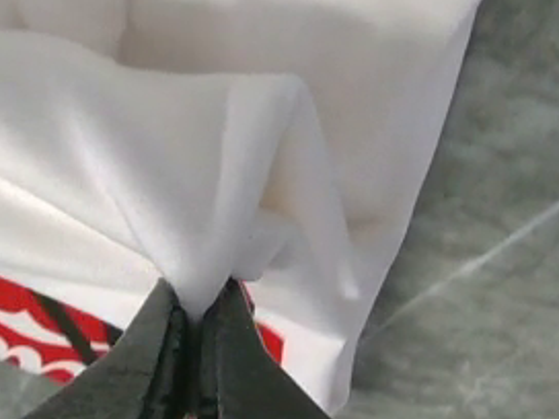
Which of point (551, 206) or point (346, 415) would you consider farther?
point (346, 415)

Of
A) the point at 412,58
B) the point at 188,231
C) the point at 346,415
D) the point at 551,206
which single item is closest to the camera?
the point at 188,231

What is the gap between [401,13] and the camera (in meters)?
0.18

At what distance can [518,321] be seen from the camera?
243mm

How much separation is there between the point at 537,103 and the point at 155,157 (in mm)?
98

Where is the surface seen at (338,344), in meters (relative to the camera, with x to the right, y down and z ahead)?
(0.016, 0.036, 0.221)

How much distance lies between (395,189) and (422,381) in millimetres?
89

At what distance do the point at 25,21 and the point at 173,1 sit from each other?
0.04 metres

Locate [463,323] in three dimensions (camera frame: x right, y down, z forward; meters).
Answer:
(0.056, 0.035, 0.251)

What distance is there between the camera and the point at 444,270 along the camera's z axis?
0.787 ft

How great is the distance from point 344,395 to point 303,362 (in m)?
0.03

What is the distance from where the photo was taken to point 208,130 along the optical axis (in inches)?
6.09

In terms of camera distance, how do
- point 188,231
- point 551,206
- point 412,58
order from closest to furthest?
point 188,231 → point 412,58 → point 551,206

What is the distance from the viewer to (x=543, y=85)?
193mm

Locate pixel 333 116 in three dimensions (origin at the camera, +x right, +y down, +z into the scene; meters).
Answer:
(0.013, -0.023, 0.203)

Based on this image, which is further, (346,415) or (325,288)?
(346,415)

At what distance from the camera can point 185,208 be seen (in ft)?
0.48

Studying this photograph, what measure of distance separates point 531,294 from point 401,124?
0.229 feet

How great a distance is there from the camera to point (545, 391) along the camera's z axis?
0.26 m

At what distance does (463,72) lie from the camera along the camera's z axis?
198 millimetres

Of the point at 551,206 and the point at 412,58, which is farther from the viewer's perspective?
the point at 551,206

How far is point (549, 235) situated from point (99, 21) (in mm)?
132

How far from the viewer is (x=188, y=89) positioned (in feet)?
0.54
